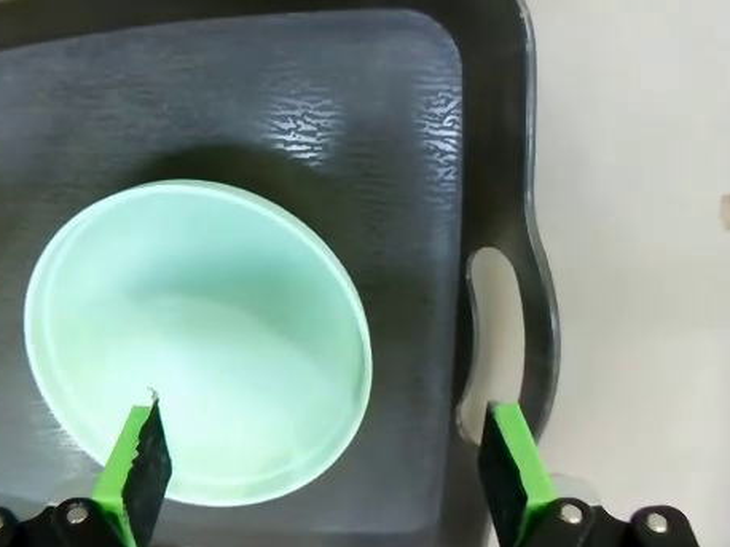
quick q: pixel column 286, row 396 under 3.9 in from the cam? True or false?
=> false
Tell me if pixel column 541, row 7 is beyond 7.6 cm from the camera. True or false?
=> true
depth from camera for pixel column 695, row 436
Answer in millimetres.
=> roughly 250 mm
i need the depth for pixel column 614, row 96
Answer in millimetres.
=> roughly 196 mm
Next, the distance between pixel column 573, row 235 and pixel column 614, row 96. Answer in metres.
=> roughly 0.055 m
